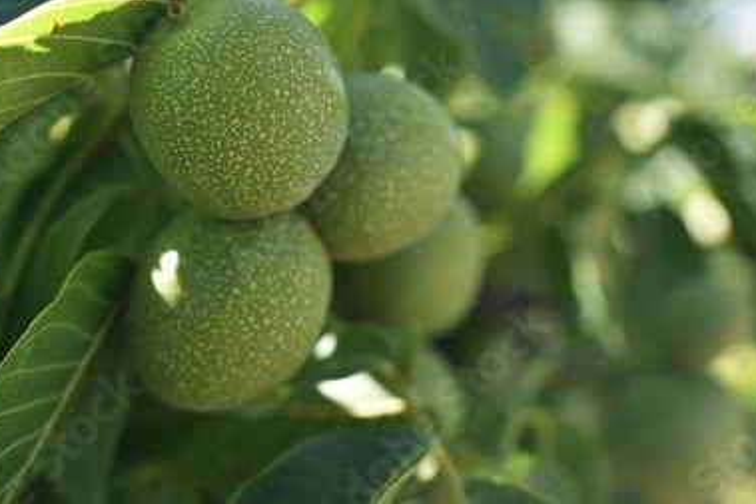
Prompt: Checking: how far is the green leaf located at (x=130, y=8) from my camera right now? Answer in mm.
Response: Depth: 336 millimeters.

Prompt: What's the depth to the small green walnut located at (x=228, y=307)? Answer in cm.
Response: I'd estimate 35.9 centimeters.

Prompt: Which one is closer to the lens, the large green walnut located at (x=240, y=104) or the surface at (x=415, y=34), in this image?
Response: The large green walnut located at (x=240, y=104) is the nearer one.

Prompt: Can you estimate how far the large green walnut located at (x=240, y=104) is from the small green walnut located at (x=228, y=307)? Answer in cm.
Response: I'd say 4.6 centimeters.

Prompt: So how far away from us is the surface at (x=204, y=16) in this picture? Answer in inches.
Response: Approximately 13.4 inches.

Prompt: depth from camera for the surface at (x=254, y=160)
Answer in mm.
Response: It's 344 millimeters away.

